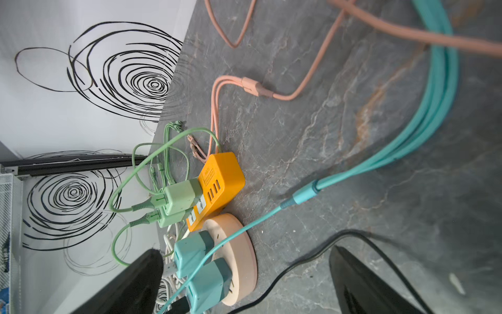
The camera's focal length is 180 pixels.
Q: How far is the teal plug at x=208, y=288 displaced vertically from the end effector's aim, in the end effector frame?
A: Down 11.1 cm
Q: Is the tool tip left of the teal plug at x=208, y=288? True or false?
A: False
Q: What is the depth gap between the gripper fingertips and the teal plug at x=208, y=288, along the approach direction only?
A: About 4.4 cm
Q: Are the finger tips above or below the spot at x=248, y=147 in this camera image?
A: Below
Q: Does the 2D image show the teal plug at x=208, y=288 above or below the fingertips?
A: Below
